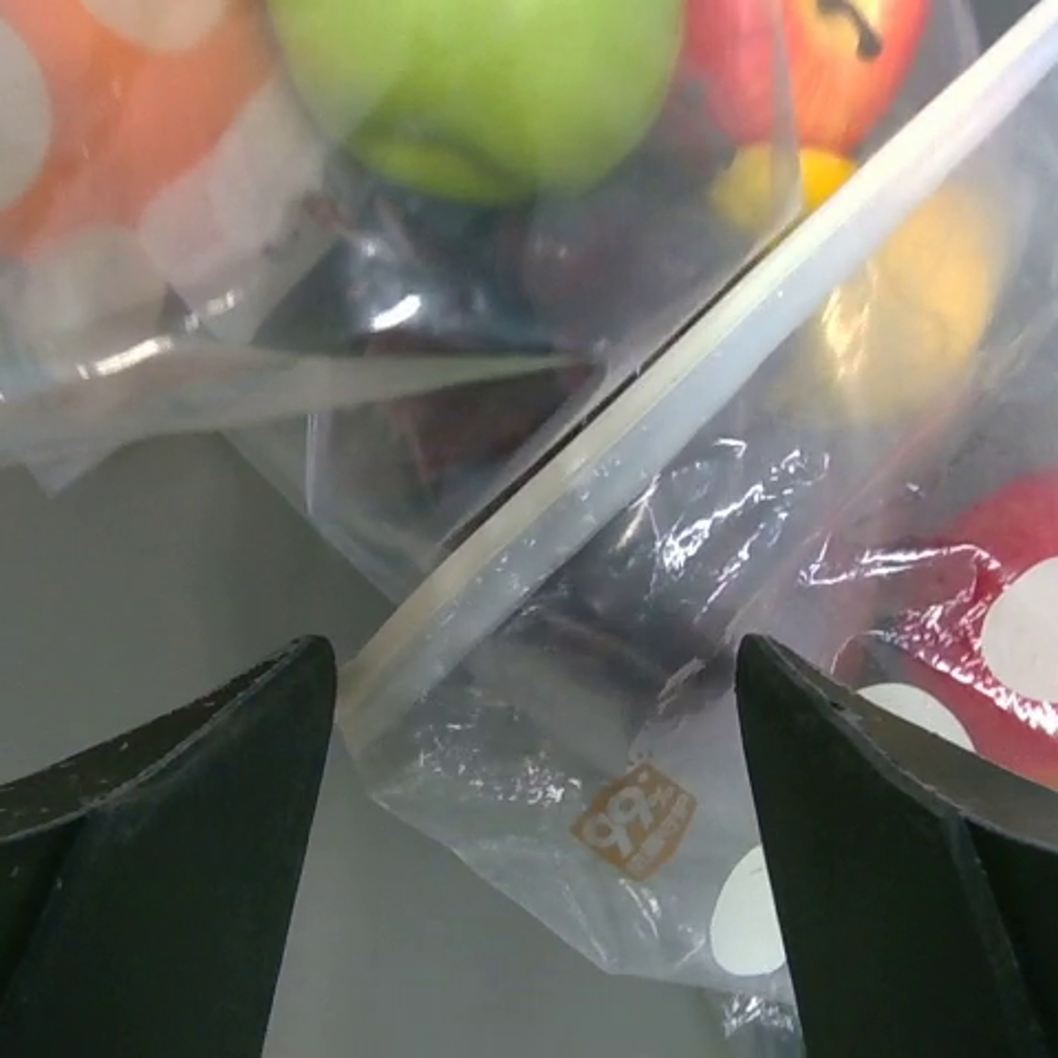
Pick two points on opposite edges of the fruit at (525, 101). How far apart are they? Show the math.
Actual size ~ 6.3 cm
Endpoints: (309, 101), (662, 101)
Size in pixels = 662 - 309 = 353 px
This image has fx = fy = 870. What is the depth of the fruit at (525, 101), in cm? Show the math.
Depth = focal length * actual size / size in pixels = 870 * 6.3 / 353 = 15.5 cm
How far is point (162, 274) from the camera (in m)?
0.150
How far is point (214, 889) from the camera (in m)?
0.096
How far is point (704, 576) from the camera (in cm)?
15.7
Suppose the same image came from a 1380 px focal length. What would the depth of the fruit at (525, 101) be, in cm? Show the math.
Depth = focal length * actual size / size in pixels = 1380 * 6.3 / 353 = 24.6 cm
